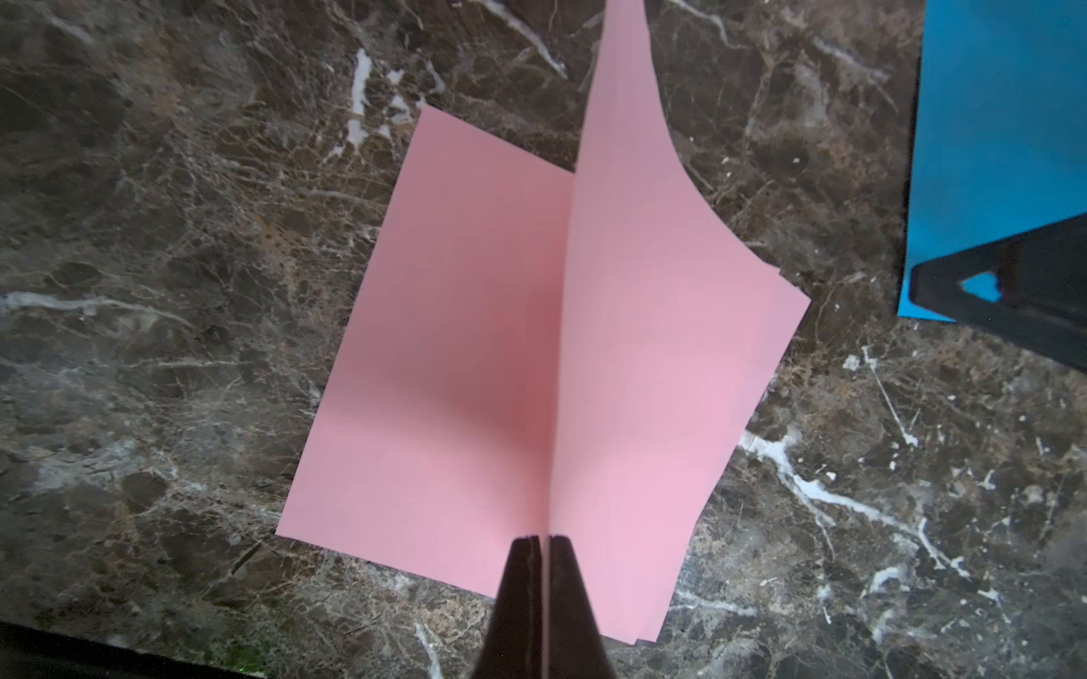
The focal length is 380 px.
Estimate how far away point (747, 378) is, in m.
0.20
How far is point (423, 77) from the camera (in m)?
0.17
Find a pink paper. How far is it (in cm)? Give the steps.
Location: (477, 442)
Edges: (480, 592), (657, 86)
Apparent span = sqrt((657 - 480)**2 + (592 - 86)**2) = 536 px
Physical span ~ 24.4 cm
Distance = focal length * physical span / apparent span = 380 * 24.4 / 536 = 17.3 cm
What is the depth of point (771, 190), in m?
0.20
